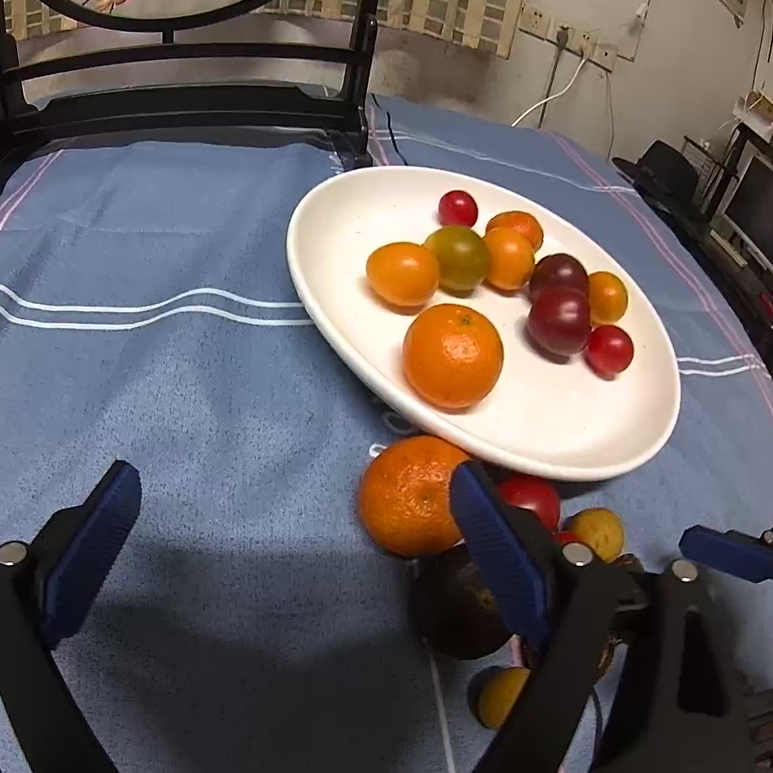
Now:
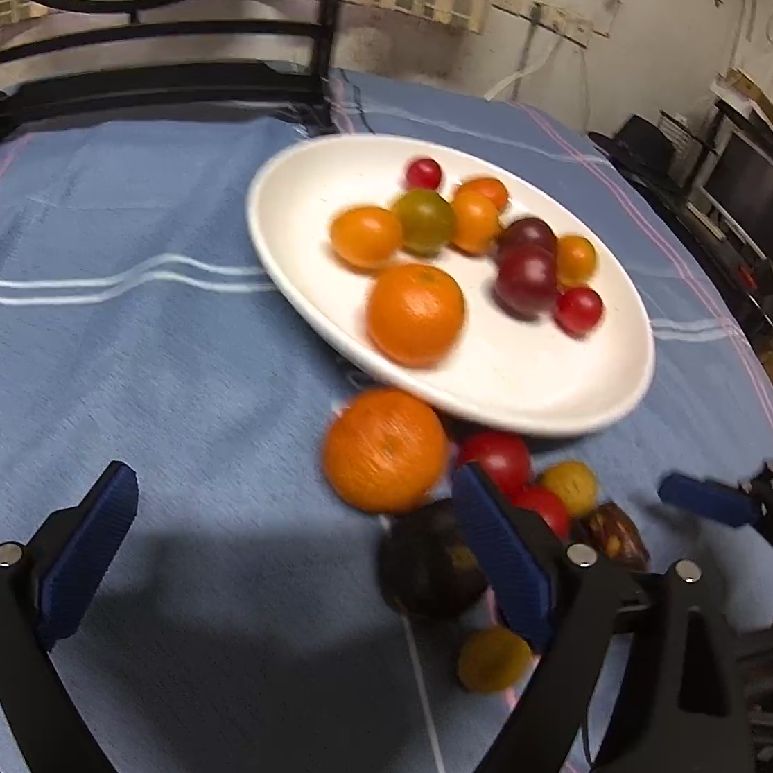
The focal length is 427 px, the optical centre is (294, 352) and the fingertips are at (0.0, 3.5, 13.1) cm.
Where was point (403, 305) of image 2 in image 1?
[440, 348]
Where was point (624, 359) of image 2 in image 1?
[652, 399]
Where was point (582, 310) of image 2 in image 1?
[612, 350]
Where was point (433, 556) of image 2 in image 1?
[461, 598]
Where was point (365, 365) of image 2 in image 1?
[400, 407]
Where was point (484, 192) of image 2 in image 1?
[518, 228]
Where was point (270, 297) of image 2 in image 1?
[307, 332]
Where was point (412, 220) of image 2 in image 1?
[448, 258]
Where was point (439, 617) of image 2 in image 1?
[463, 657]
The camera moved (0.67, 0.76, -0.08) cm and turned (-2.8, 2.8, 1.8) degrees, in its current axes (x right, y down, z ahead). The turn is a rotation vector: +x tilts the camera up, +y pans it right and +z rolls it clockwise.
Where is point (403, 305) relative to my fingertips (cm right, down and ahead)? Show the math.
Same point in image 1: (440, 348)
Lens distortion: too large to triangulate
Depth by eye ≈ 16.5 cm
Right of the camera = (x - centre x) · depth / focal length = (403 - 294) · 16.5 / 427 = 4.2 cm
Down from the camera = (y - centre y) · depth / focal length = (305 - 352) · 16.5 / 427 = -1.8 cm
Offset = (right, down, depth) - fingertips = (4.2, -1.8, 16.5) - (0.0, 3.5, 13.1) = (4.2, -5.3, 3.4) cm
Between the fingers? no
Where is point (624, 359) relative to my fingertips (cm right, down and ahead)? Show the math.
Same point in image 1: (652, 399)
Lens distortion: too large to triangulate
Depth by eye ≈ 19.1 cm
Right of the camera ≈ 18.9 cm
Down from the camera ≈ 0.4 cm
Offset = (right, down, depth) - fingertips = (18.9, 0.4, 19.1) - (0.0, 3.5, 13.1) = (18.9, -3.1, 6.0) cm
Between the fingers? no
